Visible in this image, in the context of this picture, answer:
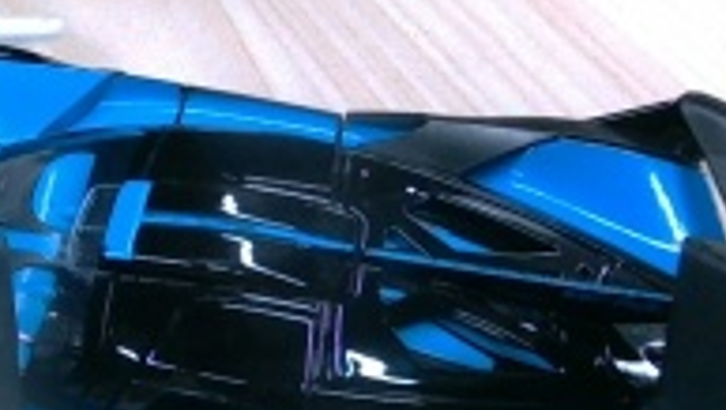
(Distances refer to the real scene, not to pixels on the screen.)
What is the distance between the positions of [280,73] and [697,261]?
3.82 inches

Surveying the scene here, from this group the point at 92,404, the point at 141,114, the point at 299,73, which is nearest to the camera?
the point at 92,404

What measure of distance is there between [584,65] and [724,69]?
2.9 centimetres

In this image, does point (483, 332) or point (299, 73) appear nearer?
point (483, 332)

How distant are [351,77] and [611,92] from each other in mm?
51

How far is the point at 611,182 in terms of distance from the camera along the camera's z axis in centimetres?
10.6

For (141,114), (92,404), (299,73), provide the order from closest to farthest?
(92,404)
(141,114)
(299,73)

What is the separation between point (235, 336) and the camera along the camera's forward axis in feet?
0.279

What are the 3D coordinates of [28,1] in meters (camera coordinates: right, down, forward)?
(-0.070, -0.043, 0.165)

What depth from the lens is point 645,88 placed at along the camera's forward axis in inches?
6.71

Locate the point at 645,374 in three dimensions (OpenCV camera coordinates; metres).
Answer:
(0.030, 0.018, 0.091)

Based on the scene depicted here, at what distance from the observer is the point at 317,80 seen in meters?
0.162

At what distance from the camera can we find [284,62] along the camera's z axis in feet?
0.538

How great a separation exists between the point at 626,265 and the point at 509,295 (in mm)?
16

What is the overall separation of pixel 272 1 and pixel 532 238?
9.5 centimetres

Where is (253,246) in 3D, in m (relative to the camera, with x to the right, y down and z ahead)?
(-0.012, 0.005, 0.088)

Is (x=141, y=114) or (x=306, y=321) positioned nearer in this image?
(x=306, y=321)

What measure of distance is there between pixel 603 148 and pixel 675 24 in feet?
0.287

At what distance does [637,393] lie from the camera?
90mm

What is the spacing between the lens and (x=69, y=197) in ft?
0.319

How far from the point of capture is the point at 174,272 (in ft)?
0.284

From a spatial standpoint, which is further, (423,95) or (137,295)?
(423,95)

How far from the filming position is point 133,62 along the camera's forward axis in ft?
0.522
